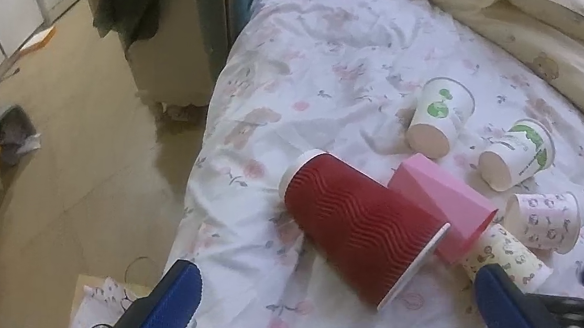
Can you measure the red ribbed cup at [376, 237] to the cream quilt at [580, 38]? -> 63 cm
I'd like to know the width of the red ribbed cup at [376, 237]. -> 7 cm
I want to know how far the red ribbed cup at [376, 237] is from the camera. -> 22 cm
camera to the cream quilt at [580, 38] distance pls -> 48 cm
